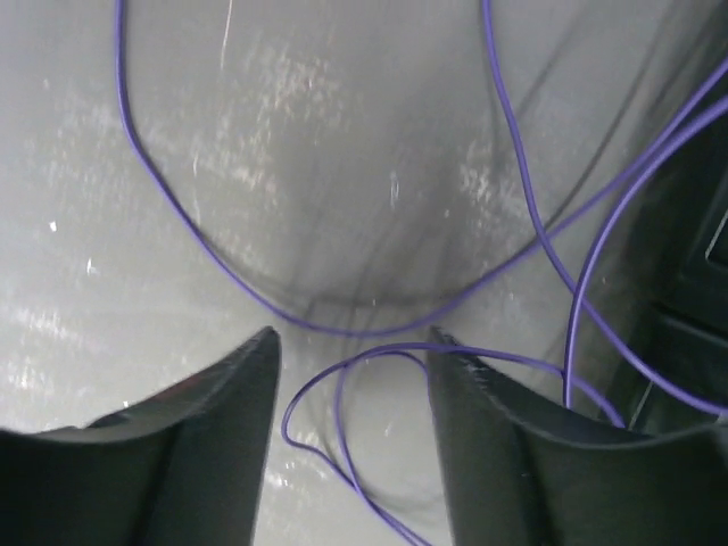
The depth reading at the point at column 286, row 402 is 6.8 inches.
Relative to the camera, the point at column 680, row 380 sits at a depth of 4.5 inches.
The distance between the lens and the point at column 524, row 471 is 2.5 inches.
